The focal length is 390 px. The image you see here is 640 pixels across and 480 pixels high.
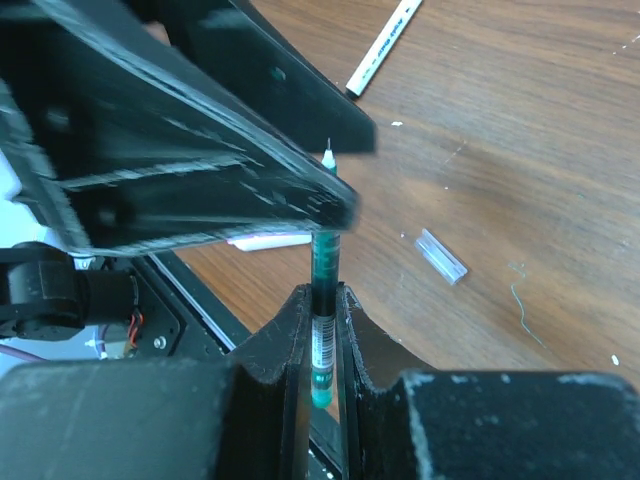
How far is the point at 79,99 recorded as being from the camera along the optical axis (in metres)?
0.102

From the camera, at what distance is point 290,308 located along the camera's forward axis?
11.5cm

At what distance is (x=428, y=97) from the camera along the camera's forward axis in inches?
11.64

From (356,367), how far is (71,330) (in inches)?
16.10

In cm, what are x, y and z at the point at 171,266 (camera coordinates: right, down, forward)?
(-17.9, 2.3, 44.8)

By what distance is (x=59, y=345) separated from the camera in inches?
21.59

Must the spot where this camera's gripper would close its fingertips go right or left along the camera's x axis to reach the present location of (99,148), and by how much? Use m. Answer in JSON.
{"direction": "left", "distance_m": 0.063}

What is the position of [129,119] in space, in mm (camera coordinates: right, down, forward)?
(-54, -34, 105)

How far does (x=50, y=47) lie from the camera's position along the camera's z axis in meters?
0.094

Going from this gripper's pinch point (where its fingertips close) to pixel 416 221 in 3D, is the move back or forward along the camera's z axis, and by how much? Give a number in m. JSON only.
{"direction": "forward", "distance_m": 0.144}

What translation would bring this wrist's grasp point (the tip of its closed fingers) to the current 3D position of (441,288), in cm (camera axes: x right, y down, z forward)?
(8.2, 1.2, 13.1)

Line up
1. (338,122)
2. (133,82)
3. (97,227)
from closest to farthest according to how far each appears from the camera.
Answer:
(133,82), (97,227), (338,122)

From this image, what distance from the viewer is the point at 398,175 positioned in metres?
0.304

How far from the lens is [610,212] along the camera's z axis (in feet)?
0.752

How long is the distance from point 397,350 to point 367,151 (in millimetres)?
88

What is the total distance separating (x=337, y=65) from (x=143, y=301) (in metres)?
0.331

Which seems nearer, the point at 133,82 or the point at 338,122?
the point at 133,82

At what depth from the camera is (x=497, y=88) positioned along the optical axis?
0.269 m

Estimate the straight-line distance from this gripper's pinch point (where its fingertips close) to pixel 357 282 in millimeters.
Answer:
170

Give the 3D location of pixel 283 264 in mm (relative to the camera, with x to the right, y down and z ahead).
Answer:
(-40, 17, 359)

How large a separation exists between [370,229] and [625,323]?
0.571 ft

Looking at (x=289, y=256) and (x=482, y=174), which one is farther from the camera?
(x=289, y=256)

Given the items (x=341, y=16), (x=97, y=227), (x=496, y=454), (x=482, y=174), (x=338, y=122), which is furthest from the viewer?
(x=341, y=16)

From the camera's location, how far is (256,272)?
37.6 cm

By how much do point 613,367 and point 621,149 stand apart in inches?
5.00

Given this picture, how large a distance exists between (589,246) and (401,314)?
129 millimetres

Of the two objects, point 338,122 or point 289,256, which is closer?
point 338,122
